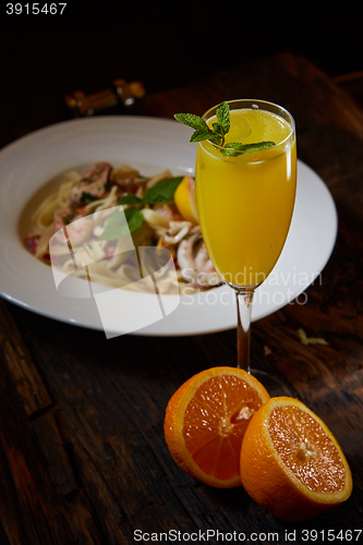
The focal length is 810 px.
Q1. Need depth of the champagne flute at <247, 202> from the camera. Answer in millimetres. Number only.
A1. 477

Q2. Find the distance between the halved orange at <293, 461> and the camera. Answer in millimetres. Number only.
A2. 470

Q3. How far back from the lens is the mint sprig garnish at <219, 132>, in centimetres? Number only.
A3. 47.0

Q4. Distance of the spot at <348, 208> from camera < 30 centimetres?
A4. No

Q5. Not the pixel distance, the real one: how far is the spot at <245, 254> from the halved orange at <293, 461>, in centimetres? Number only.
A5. 12.7

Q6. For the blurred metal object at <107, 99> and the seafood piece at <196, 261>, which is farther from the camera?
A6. blurred metal object

